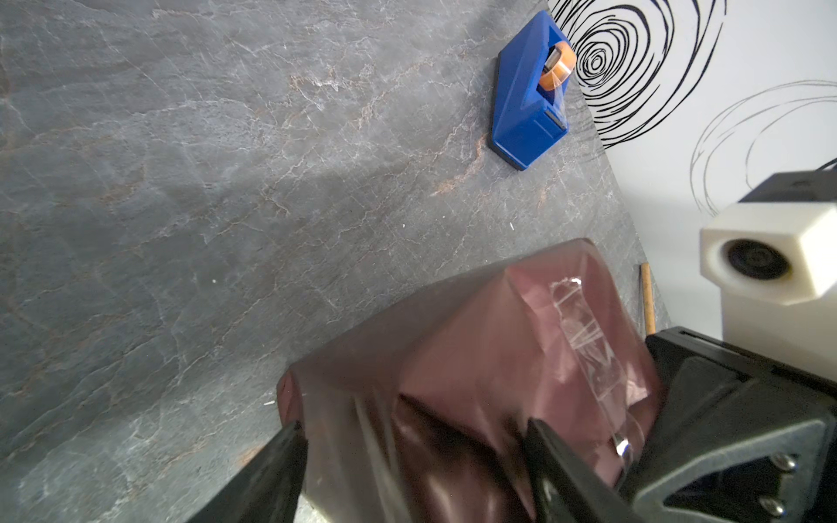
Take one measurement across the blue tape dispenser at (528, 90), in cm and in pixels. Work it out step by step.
Actual size: about 8.1 cm
Opposite edges: (493, 86), (564, 94)
Apparent size = sqrt((564 - 493)^2 + (94 - 86)^2) = 71 px
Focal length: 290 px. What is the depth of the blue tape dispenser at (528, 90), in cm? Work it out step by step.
Depth = focal length * actual size / apparent size = 290 * 8.1 / 71 = 33.1 cm
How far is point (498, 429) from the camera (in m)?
0.088
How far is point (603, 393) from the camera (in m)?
0.111
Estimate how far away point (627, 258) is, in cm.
48.3
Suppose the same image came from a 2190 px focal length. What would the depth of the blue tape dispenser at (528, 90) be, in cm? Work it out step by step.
Depth = focal length * actual size / apparent size = 2190 * 8.1 / 71 = 249.8 cm
